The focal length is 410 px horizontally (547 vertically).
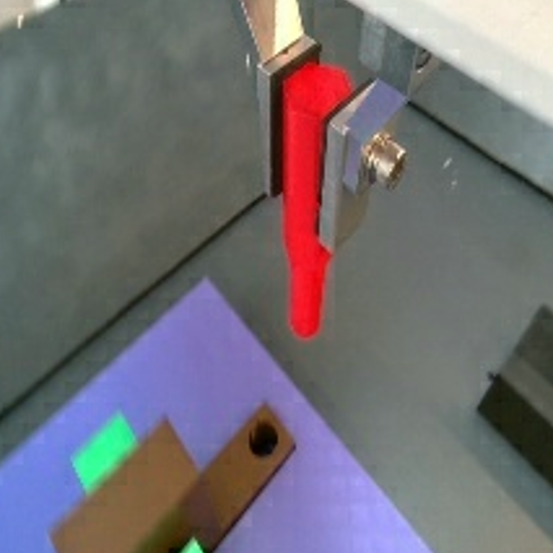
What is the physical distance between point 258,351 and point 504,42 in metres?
0.262

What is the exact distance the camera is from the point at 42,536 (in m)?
0.250

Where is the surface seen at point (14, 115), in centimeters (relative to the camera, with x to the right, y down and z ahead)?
(-22.3, -10.3, 34.8)

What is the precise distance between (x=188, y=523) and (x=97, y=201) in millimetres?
263

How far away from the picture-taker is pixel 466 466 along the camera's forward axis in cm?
31.6

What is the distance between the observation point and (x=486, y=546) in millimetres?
287

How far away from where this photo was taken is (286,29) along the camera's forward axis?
0.441 ft

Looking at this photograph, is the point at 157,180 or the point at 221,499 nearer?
the point at 221,499

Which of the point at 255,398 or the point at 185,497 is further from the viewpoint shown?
the point at 255,398

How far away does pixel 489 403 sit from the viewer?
1.059 ft

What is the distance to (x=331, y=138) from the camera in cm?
12.0

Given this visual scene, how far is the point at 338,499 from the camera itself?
0.255 m

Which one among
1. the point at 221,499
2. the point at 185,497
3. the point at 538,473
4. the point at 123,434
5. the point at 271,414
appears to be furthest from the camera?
the point at 538,473

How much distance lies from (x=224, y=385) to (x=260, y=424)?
0.125 ft

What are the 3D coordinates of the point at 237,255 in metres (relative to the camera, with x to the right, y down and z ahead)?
(-0.041, -0.016, 0.430)

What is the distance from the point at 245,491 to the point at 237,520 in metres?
0.014

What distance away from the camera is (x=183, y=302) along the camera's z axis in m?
0.334

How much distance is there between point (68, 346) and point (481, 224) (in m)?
0.430

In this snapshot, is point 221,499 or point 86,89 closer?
point 221,499

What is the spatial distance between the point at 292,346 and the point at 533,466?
208 millimetres

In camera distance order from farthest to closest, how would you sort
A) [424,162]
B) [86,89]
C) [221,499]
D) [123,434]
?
[424,162]
[86,89]
[221,499]
[123,434]

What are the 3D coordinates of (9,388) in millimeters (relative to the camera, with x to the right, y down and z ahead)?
(-227, 71, 347)

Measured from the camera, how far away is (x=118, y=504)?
0.180 m
